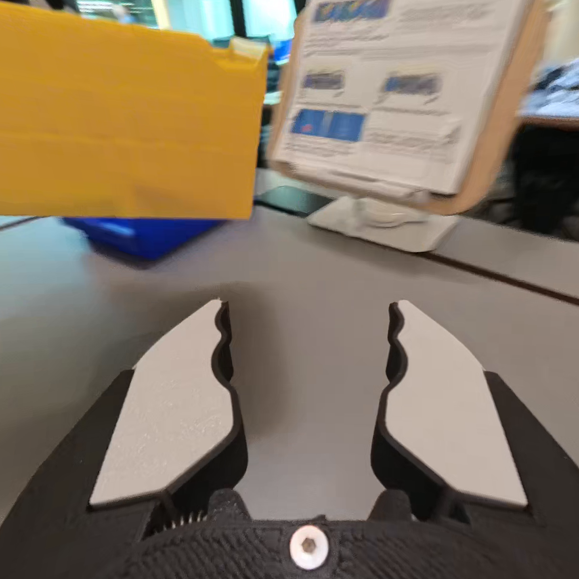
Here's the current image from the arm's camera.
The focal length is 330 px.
**Question:** Now determine: the spot at pixel <79, 385> or the wooden board stand at <395, 72>, which is farther from the camera?
**Answer:** The wooden board stand at <395, 72>

**Question:** which is deeper the spot at pixel <421, 340> or the spot at pixel <86, 378>
**Answer:** The spot at pixel <86, 378>

**Question:** What distance is there between the wooden board stand at <395, 72> and the spot at pixel <141, 432>?
**Answer:** ~0.499 meters

**Question:** distance from camera to the spot at pixel <332, 429>?
**Answer:** ~0.265 meters

**Question:** How much distance lies between the spot at pixel <332, 429> and the spot at pixel <109, 183>, point to point?
**Answer:** ~0.240 meters

